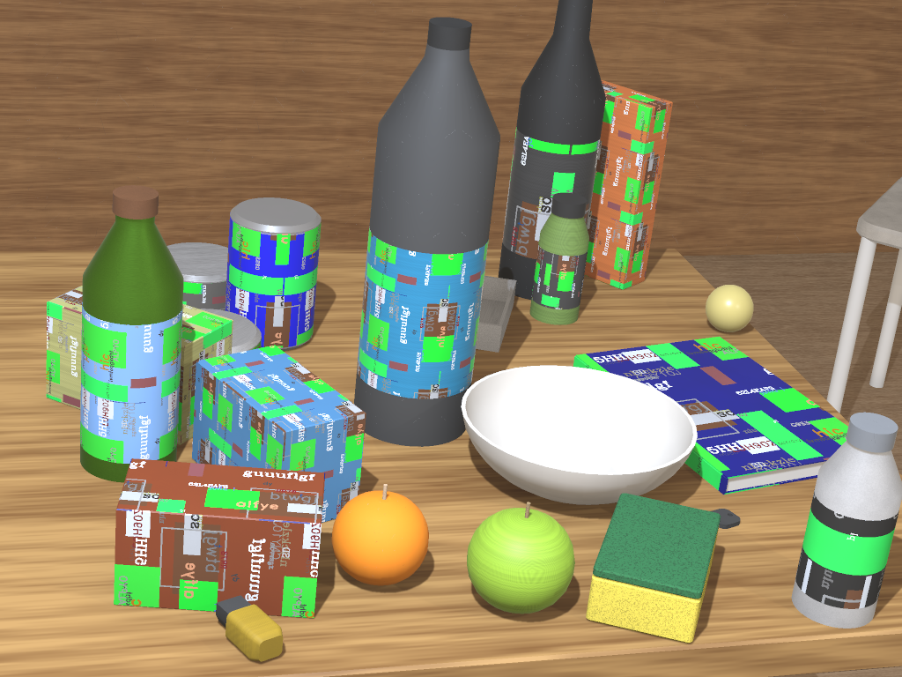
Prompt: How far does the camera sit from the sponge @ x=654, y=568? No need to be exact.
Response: about 42 in

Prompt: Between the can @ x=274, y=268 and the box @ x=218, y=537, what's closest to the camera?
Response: the box

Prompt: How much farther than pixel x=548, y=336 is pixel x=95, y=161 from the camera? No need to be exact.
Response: about 80 in

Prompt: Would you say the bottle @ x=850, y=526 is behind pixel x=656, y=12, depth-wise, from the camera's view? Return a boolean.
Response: false

